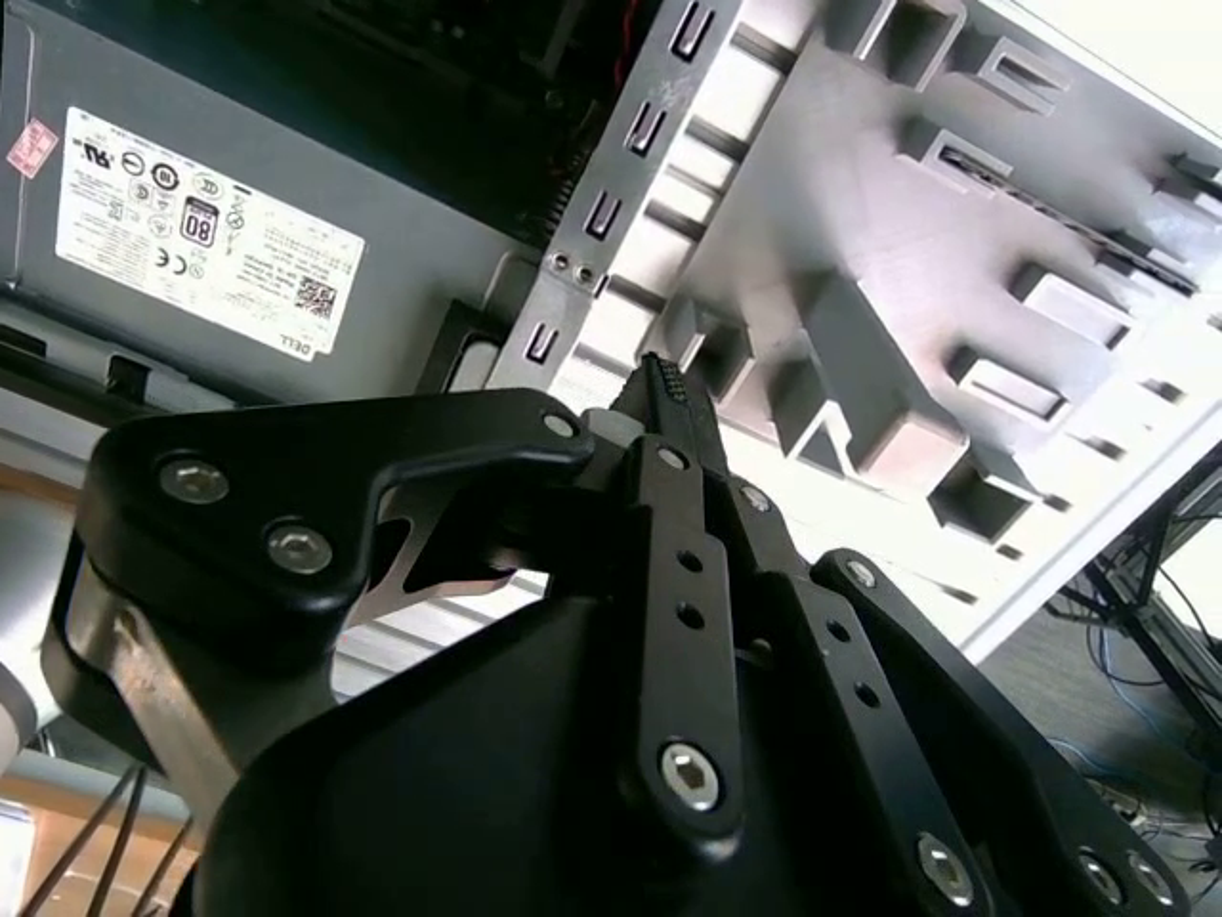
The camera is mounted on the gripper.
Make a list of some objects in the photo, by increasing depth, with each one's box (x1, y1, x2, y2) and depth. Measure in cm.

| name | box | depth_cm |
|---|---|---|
| gray power supply unit | [0, 0, 529, 401] | 18.7 |
| black cable | [86, 768, 147, 917] | 50.7 |

